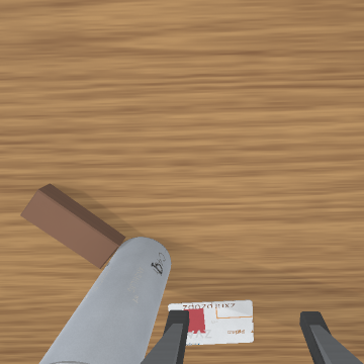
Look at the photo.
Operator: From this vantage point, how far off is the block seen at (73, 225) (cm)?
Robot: 24.7
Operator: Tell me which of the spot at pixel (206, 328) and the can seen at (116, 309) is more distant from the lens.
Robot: spot at pixel (206, 328)
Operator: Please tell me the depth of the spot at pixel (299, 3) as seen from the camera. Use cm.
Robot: 19.0
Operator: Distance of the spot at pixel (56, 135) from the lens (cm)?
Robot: 24.6
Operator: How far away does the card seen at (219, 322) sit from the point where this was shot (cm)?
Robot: 28.0
